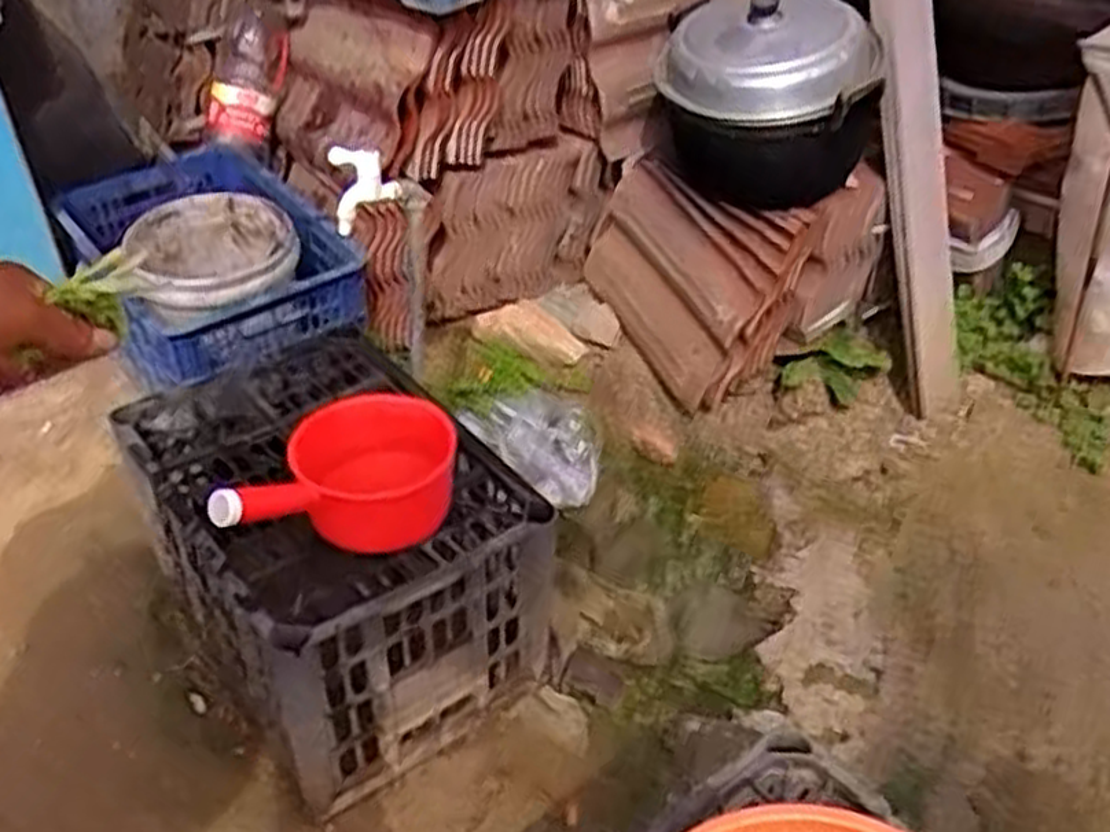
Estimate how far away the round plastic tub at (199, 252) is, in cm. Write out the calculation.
Endpoints: (120, 248), (300, 248)
Physical size ≈ 29.9 cm
Apparent size = 300 - 120 = 180 px
Focal length ≈ 1020 px
Distance from the camera = focal length · physical size / apparent size = 1020 · 29.9 / 180 = 169.4 cm
